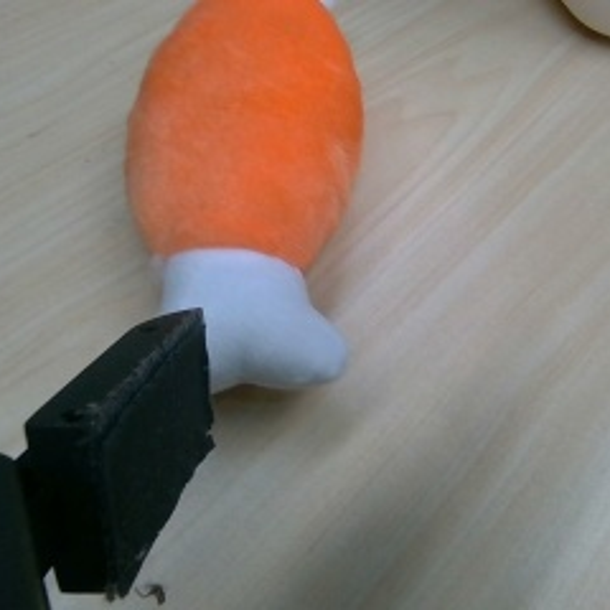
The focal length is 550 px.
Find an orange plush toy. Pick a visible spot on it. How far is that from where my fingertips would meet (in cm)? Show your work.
Where the fingertips would meet: pixel (423, 341), depth: about 11.4 cm
Orange plush toy: pixel (242, 153), depth: about 14.9 cm
Forward = object depth - fingertip depth = 14.9 - 11.4 = 3.5 cm
Right of the fingertips: about -4.6 cm
Down from the fingertips: about -4.9 cm
Total distance = sqrt(forward^2 + right^2 + down^2) = sqrt(3.5^2 + (-4.6)^2 + (-4.9)^2) = 7.6 cm
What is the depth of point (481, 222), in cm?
20.1
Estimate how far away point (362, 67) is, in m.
0.243
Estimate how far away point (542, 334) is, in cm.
17.9
